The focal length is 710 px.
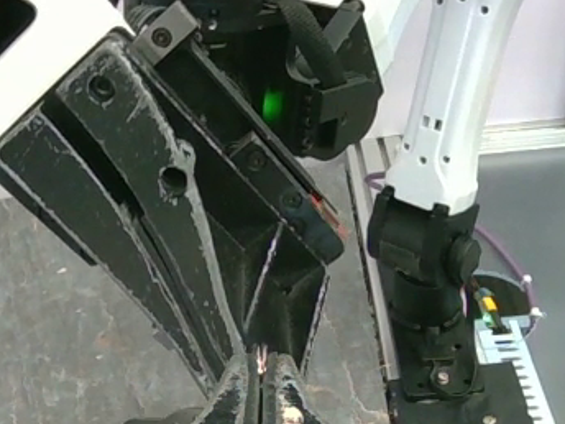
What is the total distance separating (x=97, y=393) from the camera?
63.5cm

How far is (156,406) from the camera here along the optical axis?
0.62 m

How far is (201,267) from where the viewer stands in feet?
0.62

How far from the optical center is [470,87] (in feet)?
1.72

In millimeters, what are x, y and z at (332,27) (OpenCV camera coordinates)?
(23, -85, 341)

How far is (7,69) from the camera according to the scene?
218 mm

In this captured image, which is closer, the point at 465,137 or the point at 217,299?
the point at 217,299

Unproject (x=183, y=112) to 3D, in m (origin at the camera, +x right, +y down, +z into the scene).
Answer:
(-0.029, -0.029, 0.212)

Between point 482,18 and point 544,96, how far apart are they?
0.43 m

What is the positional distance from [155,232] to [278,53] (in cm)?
14.8

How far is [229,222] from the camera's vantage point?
8.88 inches

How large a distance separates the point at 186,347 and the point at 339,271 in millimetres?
555

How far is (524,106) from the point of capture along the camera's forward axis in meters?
0.90

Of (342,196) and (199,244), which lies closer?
(199,244)

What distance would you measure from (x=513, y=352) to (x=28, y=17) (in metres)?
0.54

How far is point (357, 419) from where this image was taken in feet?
1.93

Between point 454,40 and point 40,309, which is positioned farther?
point 40,309

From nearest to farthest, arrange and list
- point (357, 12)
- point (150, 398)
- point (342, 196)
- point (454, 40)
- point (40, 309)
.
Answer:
point (357, 12) < point (454, 40) < point (150, 398) < point (40, 309) < point (342, 196)

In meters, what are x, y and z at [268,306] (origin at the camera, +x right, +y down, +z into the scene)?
(-0.004, 0.029, 0.214)

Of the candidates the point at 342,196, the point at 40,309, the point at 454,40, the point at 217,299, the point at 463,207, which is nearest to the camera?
the point at 217,299

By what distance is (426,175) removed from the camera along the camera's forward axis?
0.55 metres

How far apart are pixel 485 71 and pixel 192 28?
0.35 m

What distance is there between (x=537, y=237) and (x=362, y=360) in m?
0.25
